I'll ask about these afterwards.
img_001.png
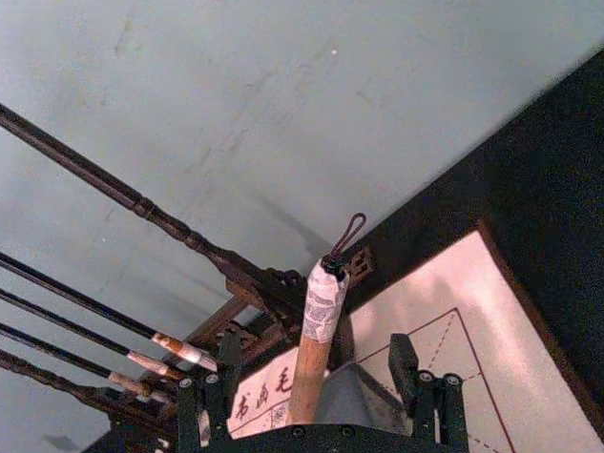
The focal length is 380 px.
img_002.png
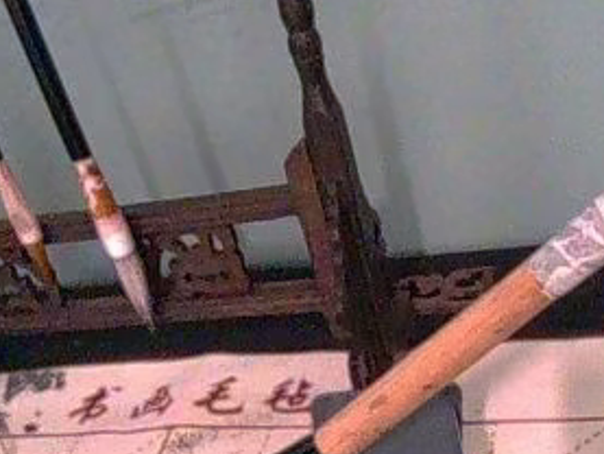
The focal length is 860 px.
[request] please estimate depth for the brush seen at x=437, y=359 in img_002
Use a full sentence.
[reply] Looking through the camera, the brush seen at x=437, y=359 in img_002 is about 23.2cm away.
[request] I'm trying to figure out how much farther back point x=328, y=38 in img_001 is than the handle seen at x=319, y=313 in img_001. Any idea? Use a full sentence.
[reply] Measured from the camera, point x=328, y=38 in img_001 sits behind the handle seen at x=319, y=313 in img_001 by 15.7cm.
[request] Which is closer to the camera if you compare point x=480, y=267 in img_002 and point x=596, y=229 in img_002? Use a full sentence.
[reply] Comparing how far point x=480, y=267 in img_002 and point x=596, y=229 in img_002 are from the camera, the nearer is point x=596, y=229 in img_002.
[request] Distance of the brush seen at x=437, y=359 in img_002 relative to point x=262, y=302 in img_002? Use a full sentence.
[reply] A string stretched from point x=262, y=302 in img_002 to the brush seen at x=437, y=359 in img_002 would measure 15.6cm.
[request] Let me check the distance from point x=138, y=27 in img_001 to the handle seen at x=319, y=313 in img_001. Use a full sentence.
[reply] The segment joining point x=138, y=27 in img_001 and the handle seen at x=319, y=313 in img_001 has a length of 27.8cm.
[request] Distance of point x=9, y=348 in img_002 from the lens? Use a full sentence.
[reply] Looking through the camera, point x=9, y=348 in img_002 is about 51.8cm away.
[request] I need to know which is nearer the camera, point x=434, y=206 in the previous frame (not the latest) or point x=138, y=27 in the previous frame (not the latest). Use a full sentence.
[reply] Out of point x=434, y=206 in the previous frame (not the latest) and point x=138, y=27 in the previous frame (not the latest), closest to the camera is point x=138, y=27 in the previous frame (not the latest).
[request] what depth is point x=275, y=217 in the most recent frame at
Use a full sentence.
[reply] The image puts point x=275, y=217 in the most recent frame at a depth of 35.4cm.
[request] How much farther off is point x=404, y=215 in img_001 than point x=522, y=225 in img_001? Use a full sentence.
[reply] The range offset of point x=404, y=215 in img_001 beyond point x=522, y=225 in img_001 is 11.5cm.
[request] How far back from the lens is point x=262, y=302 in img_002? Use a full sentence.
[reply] The camera is separated from point x=262, y=302 in img_002 by 37.8cm.
